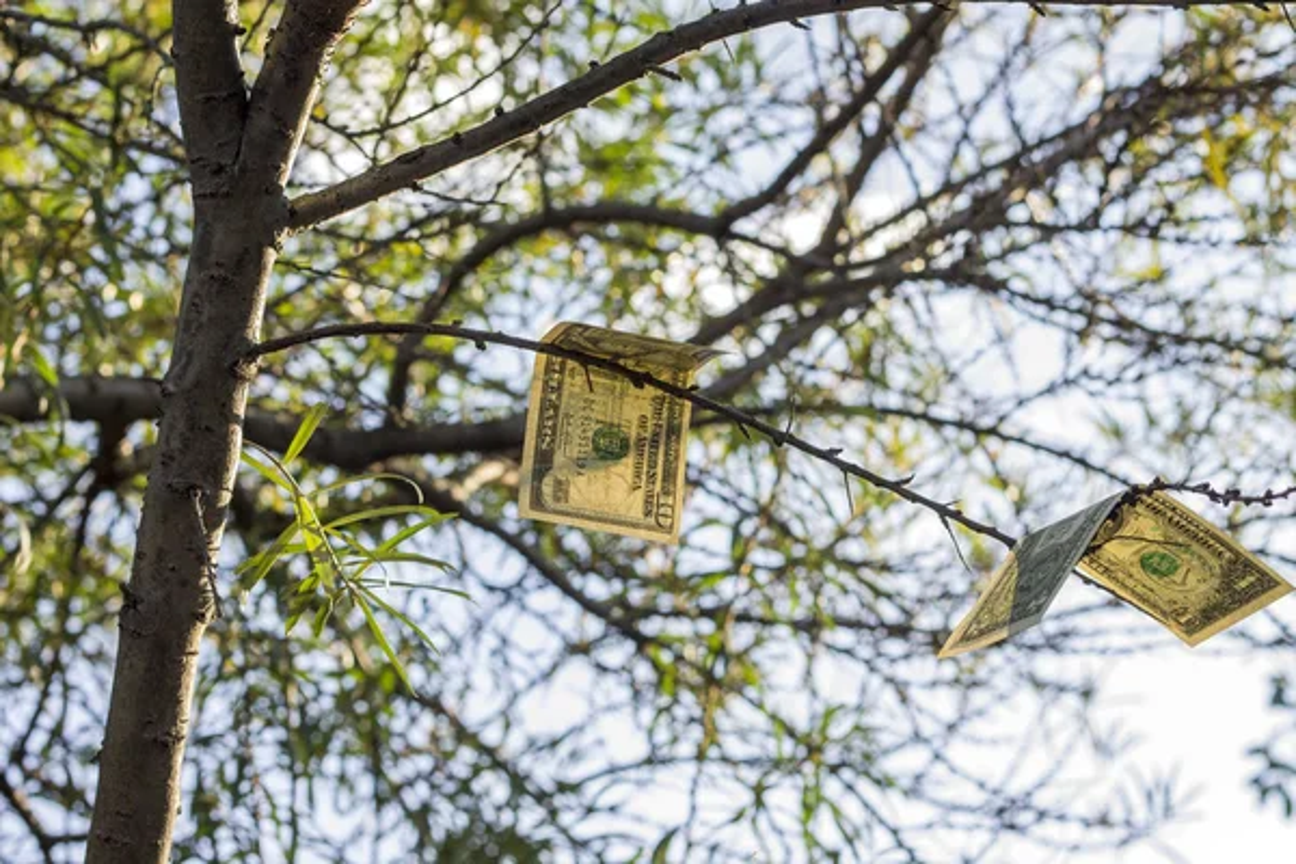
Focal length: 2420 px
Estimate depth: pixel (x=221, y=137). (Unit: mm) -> approx. 1005 mm
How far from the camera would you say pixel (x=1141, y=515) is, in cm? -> approx. 102.2 cm
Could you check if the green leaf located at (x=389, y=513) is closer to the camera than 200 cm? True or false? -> true
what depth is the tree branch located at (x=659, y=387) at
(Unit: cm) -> approx. 101.0 cm
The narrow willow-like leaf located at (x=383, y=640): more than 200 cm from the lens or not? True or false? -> false
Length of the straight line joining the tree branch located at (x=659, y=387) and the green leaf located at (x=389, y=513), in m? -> approx. 0.128 m
